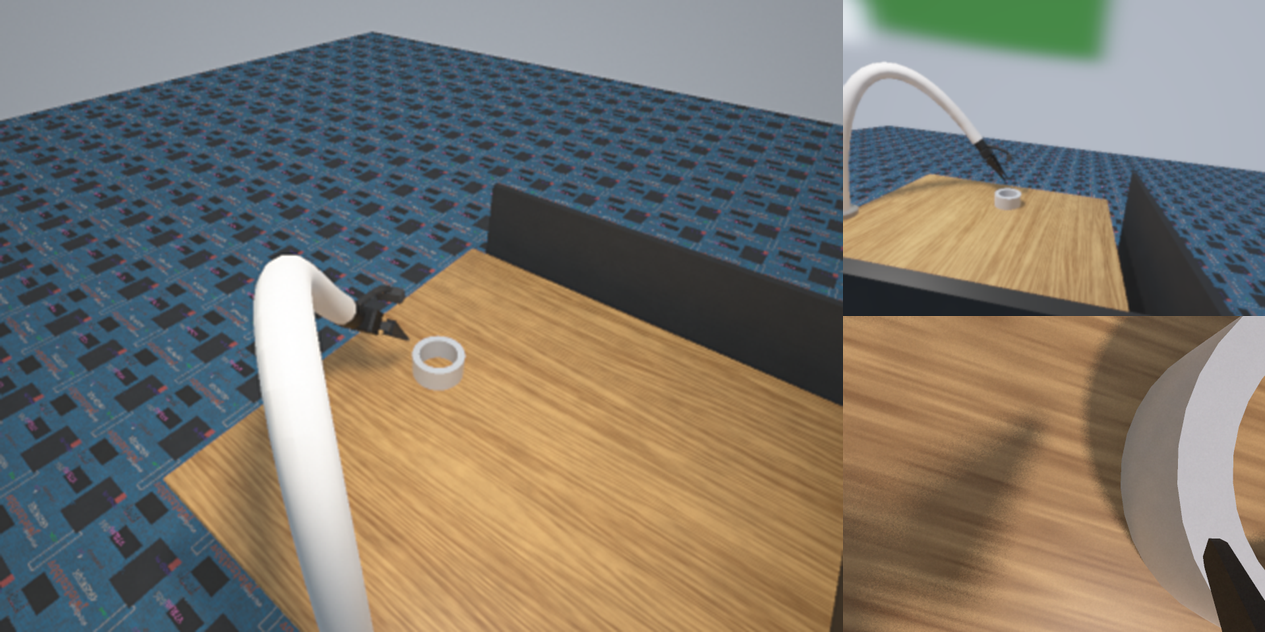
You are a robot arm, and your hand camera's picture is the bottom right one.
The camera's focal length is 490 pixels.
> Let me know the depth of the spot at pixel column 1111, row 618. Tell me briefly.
Its depth is about 16 cm.
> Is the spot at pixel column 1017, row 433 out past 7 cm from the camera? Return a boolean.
true
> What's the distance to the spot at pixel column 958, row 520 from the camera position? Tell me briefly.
It's about 15 cm away.
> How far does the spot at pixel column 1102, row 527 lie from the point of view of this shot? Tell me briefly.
I'd estimate 16 cm.
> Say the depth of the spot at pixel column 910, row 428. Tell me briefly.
Maybe 15 cm.
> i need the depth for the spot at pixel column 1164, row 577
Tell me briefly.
Looks like 15 cm.
